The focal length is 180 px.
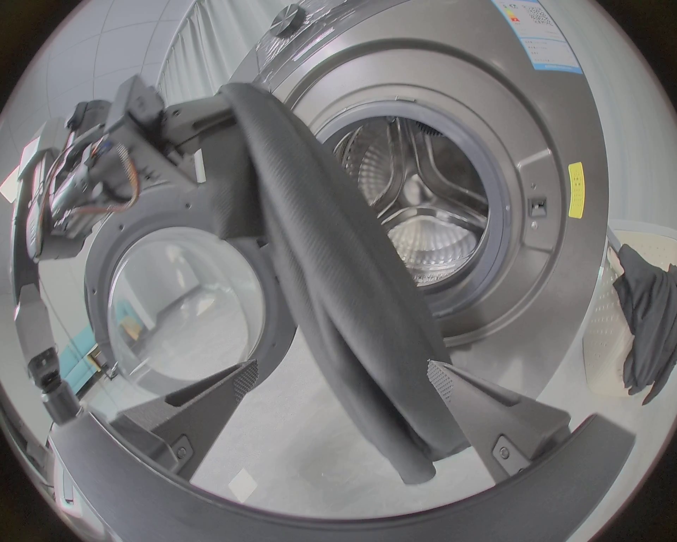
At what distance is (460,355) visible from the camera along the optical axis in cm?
27.2

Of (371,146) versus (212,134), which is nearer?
(212,134)

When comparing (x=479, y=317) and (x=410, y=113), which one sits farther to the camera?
(x=479, y=317)

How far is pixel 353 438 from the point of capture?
37.6 centimetres

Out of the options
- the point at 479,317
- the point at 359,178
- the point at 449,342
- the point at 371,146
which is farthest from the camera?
the point at 359,178

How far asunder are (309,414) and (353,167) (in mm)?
778

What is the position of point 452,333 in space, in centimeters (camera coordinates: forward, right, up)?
(26.6, 18.8, -10.5)

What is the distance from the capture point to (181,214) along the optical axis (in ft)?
0.784

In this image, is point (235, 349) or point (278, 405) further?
point (278, 405)

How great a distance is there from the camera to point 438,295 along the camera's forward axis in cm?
27.6

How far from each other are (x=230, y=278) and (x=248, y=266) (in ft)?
0.129

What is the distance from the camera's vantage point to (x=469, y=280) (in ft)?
0.701

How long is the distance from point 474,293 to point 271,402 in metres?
0.711

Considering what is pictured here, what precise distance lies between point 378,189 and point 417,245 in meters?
0.200

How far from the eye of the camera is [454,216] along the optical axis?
16.87 inches

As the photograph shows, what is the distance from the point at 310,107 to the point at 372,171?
0.327 meters

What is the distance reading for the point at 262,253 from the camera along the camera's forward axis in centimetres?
32.2

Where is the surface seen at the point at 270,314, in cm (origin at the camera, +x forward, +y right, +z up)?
(34.7, -13.7, -8.8)

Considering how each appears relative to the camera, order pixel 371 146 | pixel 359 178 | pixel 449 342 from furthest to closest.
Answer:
1. pixel 359 178
2. pixel 371 146
3. pixel 449 342

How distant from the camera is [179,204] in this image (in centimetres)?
23.4

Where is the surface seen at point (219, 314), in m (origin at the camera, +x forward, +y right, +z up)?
(0.306, -0.226, -0.084)

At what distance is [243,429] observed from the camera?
0.466 meters

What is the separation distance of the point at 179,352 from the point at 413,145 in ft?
2.280
